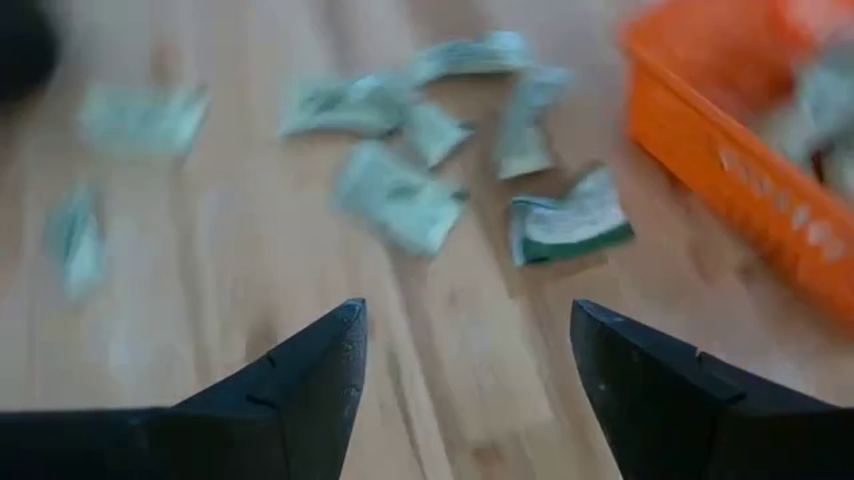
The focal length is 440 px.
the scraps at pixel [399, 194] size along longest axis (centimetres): 5.9
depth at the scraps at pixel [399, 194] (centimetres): 19.8
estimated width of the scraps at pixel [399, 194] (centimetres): 3.4
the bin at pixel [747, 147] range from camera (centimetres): 13.3
